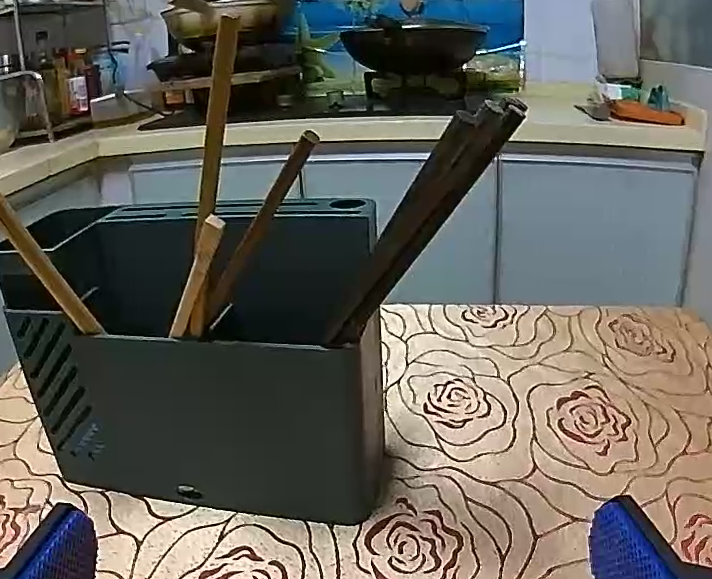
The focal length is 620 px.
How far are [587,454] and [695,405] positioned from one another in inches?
4.43

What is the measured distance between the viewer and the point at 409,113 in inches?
44.74

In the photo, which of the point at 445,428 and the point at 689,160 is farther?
the point at 689,160

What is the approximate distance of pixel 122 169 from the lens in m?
1.201

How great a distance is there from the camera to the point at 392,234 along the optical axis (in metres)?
0.247

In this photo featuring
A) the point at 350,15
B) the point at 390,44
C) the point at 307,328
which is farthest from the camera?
the point at 350,15

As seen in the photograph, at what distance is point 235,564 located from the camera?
11.74 inches

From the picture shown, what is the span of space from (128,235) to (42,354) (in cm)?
8.6

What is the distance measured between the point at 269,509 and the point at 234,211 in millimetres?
166

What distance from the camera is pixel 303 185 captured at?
1.151m

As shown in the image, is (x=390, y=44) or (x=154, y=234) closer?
(x=154, y=234)

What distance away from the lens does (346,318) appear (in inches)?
10.89

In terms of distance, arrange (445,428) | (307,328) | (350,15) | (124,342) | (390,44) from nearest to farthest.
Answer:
(124,342), (307,328), (445,428), (390,44), (350,15)

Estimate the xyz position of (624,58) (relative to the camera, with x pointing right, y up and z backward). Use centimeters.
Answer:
(66.2, 58.2, -135.1)

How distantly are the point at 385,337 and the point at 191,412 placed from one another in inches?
9.78

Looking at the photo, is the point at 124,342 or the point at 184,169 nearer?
the point at 124,342

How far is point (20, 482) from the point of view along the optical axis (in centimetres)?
36.0

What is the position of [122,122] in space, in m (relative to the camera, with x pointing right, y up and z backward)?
(-0.564, 0.415, -1.390)

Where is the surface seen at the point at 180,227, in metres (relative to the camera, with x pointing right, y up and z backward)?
(-0.093, 0.034, -0.317)

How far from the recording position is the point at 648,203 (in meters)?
1.046

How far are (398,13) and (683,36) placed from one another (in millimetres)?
732

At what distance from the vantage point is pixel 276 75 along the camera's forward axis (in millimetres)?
1282

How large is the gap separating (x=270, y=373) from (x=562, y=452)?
0.201 m
